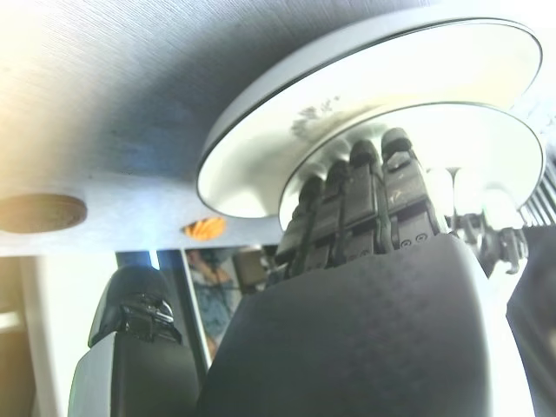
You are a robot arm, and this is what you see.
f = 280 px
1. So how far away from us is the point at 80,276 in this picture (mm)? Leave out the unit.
503
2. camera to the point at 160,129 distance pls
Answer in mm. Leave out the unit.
139
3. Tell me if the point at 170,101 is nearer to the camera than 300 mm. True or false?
true
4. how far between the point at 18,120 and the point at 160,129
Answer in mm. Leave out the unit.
52
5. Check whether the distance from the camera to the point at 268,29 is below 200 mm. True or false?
true
